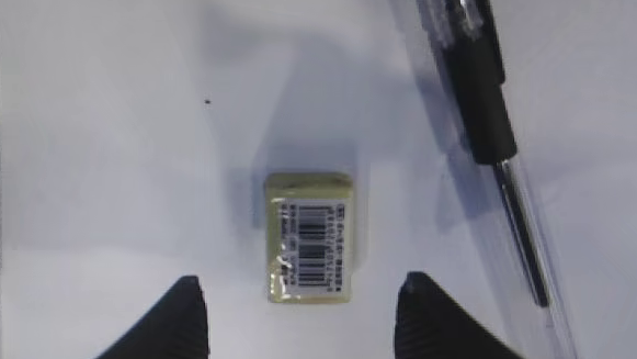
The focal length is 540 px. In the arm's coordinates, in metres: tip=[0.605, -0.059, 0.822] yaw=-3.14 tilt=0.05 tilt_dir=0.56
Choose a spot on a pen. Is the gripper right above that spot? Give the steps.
Pen: at (459, 22)
Going straight down, the gripper lands at: (298, 254)
Offset right in the image ≈ 0.034 m
Offset up in the image ≈ 0.054 m
Image right, in the arm's axes = (cos(yaw), sin(yaw)) = (cos(-3.14), sin(-3.14)) = (-1.000, -0.002)
Image up, in the arm's axes = (-sin(yaw), cos(yaw)) = (0.002, -1.000)
Move = offset right · image right + offset up · image up = 0.034 · (-1.000, -0.002) + 0.054 · (0.002, -1.000) = (-0.034, -0.054) m
New position = tip + move = (0.605, -0.059) + (-0.034, -0.054) = (0.571, -0.113) m
Distance to move = √((-0.034)² + (-0.054)²) = 0.064 m
Lined up (within 0.02 m)? 0.064 ≥ 0.02, so no
